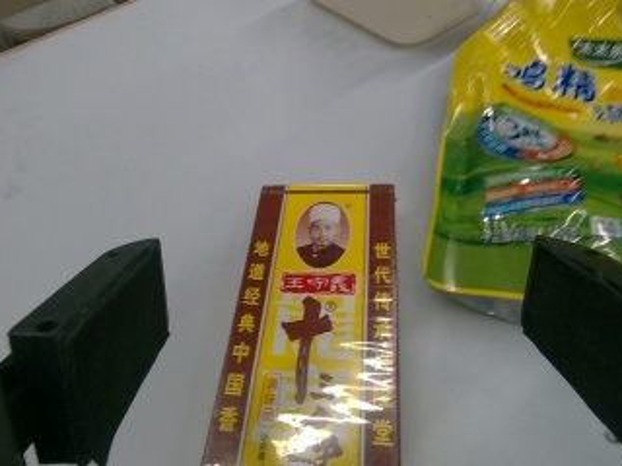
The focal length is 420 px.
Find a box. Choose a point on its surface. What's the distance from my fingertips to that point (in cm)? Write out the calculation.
Where the fingertips would meet: at (336, 261), depth ≈ 11.4 cm
Box: at (315, 340), depth ≈ 14.3 cm
Forward = object depth − fingertip depth = 14.3 − 11.4 = 2.9 cm
Right of the fingertips ≈ -0.4 cm
Down from the fingertips ≈ 2.9 cm
Straight-line distance = √(forward² + right² + down²) = √(2.9² + (-0.4)² + 2.9²) = 4.1 cm
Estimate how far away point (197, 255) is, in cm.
20.1
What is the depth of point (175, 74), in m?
0.299
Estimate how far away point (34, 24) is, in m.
1.507
